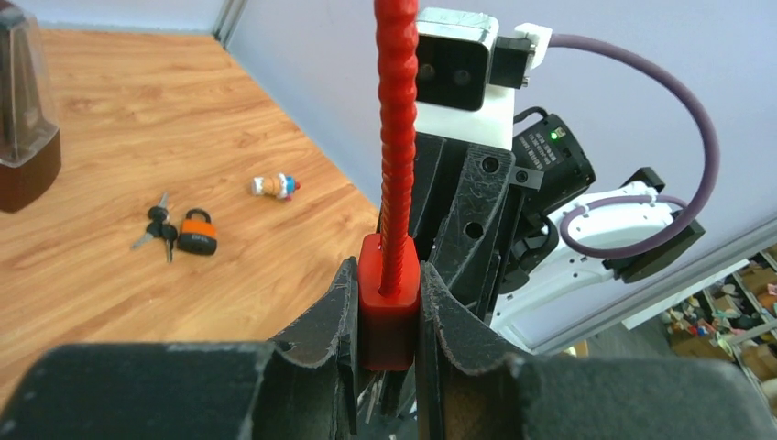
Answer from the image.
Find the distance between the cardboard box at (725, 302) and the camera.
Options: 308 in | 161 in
161 in
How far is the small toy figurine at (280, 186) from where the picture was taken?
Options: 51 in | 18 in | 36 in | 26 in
26 in
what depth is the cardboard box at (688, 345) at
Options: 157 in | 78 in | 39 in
157 in
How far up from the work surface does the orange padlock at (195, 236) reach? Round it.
1 in
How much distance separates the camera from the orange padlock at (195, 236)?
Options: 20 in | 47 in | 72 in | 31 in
20 in
